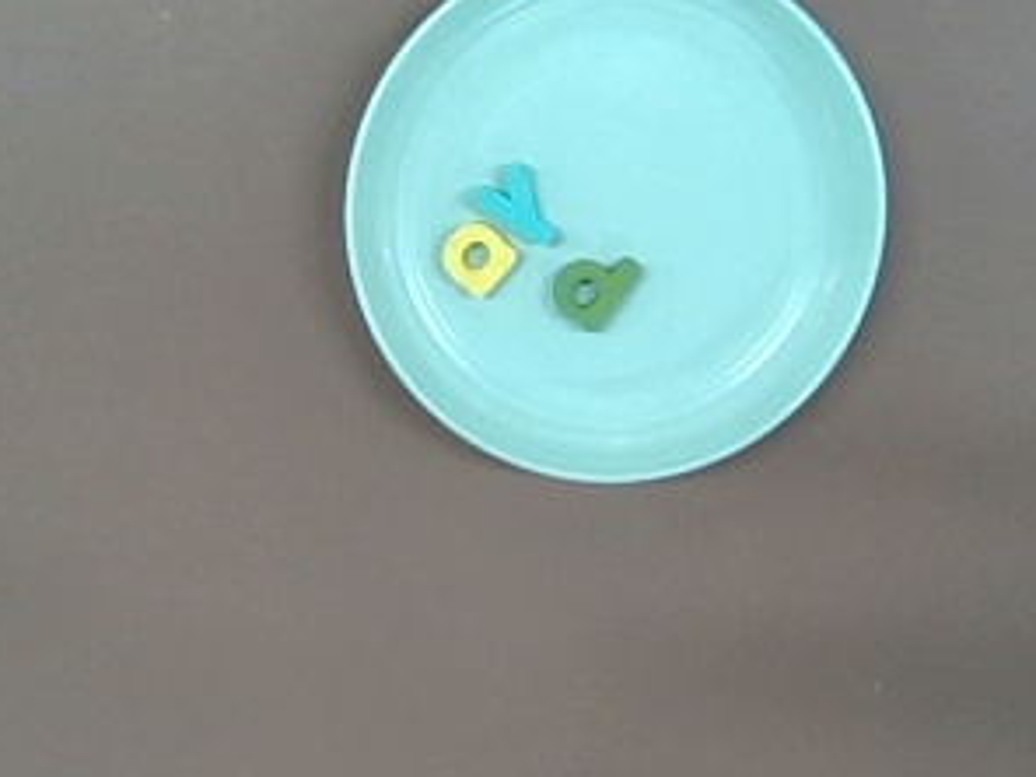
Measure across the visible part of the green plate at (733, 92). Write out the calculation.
Actual size ~ 19.9 cm
Opposite edges: (344, 210), (887, 210)
Size in the image = 887 - 344 = 543 px
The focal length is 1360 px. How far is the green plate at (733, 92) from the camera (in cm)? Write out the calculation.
Distance from the camera = focal length * actual size / size in the image = 1360 * 19.9 / 543 = 49.8 cm
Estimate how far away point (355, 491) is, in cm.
55.8
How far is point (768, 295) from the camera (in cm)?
52.3
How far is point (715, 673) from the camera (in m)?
0.575
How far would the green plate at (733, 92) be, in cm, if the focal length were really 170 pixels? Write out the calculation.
Distance from the camera = focal length * actual size / size in the image = 170 * 19.9 / 543 = 6.2 cm
